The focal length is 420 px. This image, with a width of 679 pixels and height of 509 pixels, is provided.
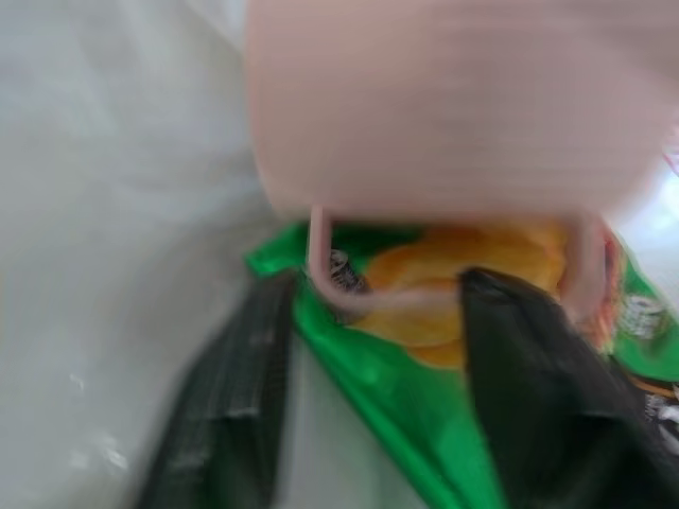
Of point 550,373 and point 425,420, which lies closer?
point 550,373

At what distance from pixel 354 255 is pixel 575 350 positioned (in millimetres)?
64

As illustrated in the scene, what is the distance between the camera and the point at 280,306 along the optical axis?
0.077 meters

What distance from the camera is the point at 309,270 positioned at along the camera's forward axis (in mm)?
106

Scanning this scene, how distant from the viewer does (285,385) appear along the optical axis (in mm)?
75

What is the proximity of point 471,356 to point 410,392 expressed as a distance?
3.1 centimetres

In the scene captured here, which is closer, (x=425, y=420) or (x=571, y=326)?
(x=571, y=326)

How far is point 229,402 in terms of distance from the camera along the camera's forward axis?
0.060 m

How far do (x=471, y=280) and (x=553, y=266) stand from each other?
43mm

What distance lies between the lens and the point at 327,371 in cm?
11.1

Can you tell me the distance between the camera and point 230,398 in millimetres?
61

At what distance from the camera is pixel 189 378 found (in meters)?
0.067

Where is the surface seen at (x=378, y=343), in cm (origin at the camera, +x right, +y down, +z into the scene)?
(1.2, 2.4, 11.2)

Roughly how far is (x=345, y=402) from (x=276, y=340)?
1.85 inches

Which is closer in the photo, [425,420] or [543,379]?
[543,379]

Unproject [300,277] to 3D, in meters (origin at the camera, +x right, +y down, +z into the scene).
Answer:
(-0.008, 0.005, 0.096)

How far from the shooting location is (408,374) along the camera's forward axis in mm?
111

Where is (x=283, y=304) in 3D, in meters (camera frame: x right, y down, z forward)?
(-0.009, 0.009, 0.078)

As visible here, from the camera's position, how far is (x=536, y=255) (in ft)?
0.376

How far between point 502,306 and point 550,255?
1.97 inches
